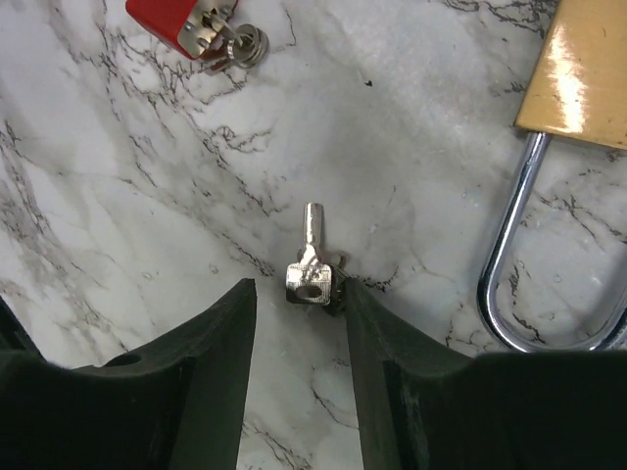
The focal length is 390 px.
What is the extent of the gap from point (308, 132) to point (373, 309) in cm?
8.1

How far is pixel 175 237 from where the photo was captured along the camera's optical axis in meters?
0.190

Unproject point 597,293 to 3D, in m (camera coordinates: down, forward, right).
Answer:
(0.018, 0.123, 0.091)

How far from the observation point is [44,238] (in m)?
0.232

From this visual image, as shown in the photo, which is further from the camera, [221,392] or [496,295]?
[496,295]

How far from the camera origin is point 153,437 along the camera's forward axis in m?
0.058

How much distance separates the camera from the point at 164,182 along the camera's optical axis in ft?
0.618

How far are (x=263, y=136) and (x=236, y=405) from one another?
106 millimetres

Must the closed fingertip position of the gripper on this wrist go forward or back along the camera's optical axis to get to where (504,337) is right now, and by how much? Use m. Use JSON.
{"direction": "back", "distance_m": 0.019}

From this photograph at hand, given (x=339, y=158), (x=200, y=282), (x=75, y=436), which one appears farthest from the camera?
(x=200, y=282)

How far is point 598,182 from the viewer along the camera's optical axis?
11.9 cm

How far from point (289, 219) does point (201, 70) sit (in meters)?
0.078

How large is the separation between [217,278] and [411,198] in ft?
0.322

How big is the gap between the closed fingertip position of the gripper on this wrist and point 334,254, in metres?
0.021

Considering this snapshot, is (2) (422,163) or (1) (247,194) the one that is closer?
(2) (422,163)

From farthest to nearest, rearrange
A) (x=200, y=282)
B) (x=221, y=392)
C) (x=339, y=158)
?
(x=200, y=282)
(x=339, y=158)
(x=221, y=392)

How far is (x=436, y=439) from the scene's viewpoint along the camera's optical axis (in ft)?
0.155

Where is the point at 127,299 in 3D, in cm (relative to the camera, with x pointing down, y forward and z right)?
(3.4, 21.0, -10.4)

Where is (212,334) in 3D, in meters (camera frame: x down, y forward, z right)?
(0.023, 0.091, -0.025)

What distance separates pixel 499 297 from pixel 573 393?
113 millimetres

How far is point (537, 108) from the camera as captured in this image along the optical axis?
0.365 feet

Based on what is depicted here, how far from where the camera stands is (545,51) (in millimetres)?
109

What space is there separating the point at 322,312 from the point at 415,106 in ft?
0.295

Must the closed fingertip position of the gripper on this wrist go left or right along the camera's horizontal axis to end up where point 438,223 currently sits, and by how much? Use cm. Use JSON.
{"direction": "right", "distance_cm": 5.1}

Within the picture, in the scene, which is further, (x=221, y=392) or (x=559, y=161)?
(x=559, y=161)

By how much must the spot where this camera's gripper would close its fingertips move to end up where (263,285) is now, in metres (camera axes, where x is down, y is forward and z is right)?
(0.002, 0.025, -0.018)

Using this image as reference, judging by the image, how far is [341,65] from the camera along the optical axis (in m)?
0.146
